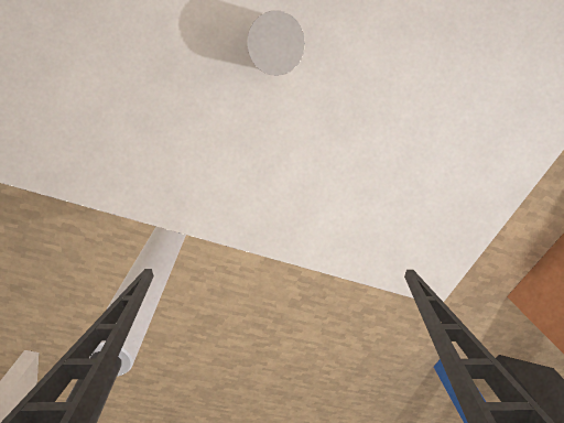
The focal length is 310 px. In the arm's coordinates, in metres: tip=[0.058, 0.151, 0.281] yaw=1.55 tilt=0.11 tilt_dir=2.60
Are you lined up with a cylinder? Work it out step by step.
Cylinder: at (275, 43)
Spot straight below the gripper: (267, 121)
Gap right in the image: about 0.008 m
Gap up in the image: about 0.086 m
Image right, in the arm's axes = (cos(yaw), sin(yaw)) = (cos(1.55), sin(1.55)) = (0.021, 1.000)
Image up, in the arm's axes = (-sin(yaw), cos(yaw)) = (-1.000, 0.021)
Move = gap right * image right + gap up * image up = 0.008 * (0.021, 1.000) + 0.086 * (-1.000, 0.021) = (-0.086, 0.010) m
New position = tip + move = (0.058, 0.151) + (-0.086, 0.010) = (-0.028, 0.161) m
Length of the move = sqrt((-0.086)^2 + 0.010^2) = 0.087 m
Lined up (within 0.02 m)? 0.087 >= 0.02, so no
